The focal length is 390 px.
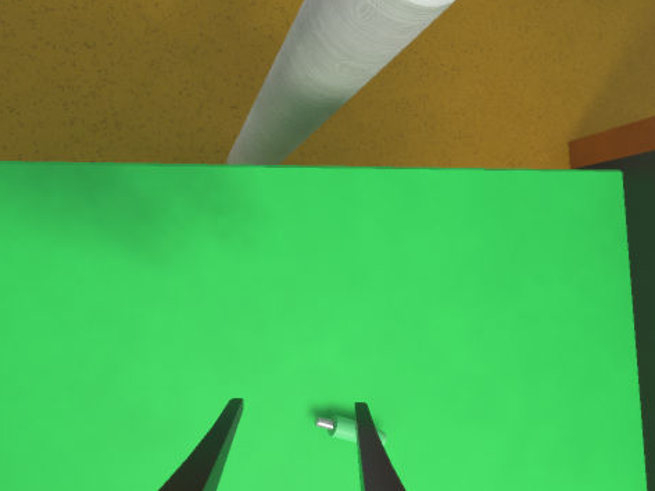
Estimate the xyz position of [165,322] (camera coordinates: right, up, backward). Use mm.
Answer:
(-84, -40, -202)

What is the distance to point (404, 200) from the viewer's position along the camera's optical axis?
0.840ft

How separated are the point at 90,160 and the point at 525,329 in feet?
2.600

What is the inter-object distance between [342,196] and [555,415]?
23.2 centimetres

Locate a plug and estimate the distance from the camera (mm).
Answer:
(343, 427), 224 mm

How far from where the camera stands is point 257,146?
589 mm

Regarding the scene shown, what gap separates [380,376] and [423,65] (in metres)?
0.988

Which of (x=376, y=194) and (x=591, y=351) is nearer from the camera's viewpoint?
(x=376, y=194)

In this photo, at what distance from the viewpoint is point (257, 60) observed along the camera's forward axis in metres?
0.872

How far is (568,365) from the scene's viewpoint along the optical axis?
30.4cm

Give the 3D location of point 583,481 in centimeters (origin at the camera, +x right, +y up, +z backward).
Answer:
(19.5, -18.0, -30.5)

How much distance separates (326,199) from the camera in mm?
237

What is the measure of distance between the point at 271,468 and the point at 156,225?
148 millimetres

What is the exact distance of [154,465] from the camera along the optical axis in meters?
0.198

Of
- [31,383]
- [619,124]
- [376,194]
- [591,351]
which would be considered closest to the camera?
[31,383]

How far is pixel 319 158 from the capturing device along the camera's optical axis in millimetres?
919

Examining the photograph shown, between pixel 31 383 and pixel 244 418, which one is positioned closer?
pixel 31 383

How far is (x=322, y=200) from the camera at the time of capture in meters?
0.236
